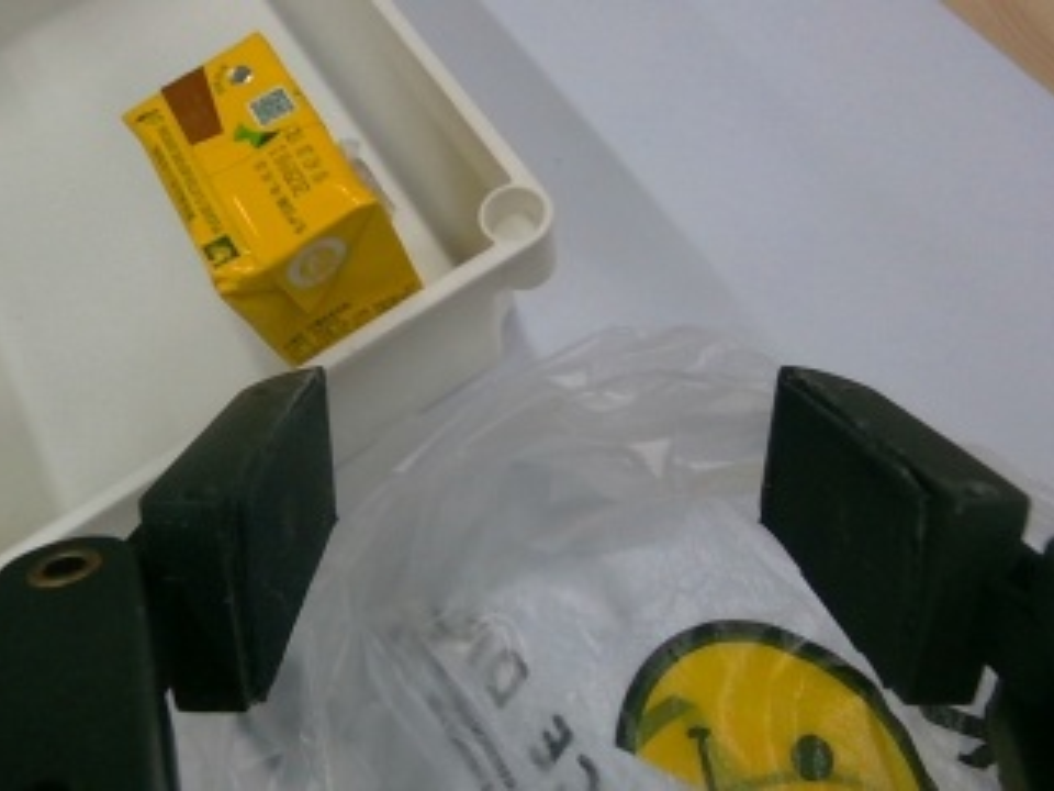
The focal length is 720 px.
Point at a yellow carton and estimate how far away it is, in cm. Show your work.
Location: (284, 219)
Edges: (198, 246), (344, 156)
Apparent span = √((344 − 198)² + (246 − 156)²) = 172 px
True span ≈ 3.7 cm
Distance from the camera = focal length × true span ÷ apparent span = 720 × 3.7 ÷ 172 = 15.5 cm
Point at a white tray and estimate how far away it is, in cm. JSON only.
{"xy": [80, 351], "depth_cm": 27.9}
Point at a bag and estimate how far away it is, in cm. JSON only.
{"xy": [564, 634], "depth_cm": 21.9}
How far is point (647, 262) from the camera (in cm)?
26.0
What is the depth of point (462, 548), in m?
0.23
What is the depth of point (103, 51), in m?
0.33
